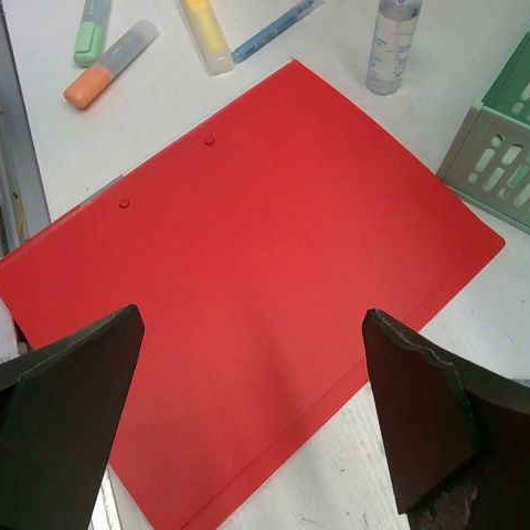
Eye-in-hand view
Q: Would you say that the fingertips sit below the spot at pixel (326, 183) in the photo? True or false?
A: True.
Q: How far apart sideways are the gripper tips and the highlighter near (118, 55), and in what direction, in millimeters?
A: Left 144 millimeters.
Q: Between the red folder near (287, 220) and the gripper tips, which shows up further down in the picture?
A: The gripper tips.
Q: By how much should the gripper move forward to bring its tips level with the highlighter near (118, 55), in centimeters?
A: ~34.6 centimeters.
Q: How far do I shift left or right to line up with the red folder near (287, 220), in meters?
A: Right 0.019 meters.
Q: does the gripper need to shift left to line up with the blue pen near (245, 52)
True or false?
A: True.
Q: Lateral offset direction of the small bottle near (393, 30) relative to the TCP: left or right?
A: Right.
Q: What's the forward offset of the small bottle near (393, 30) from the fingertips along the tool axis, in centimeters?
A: ~27.3 centimeters.
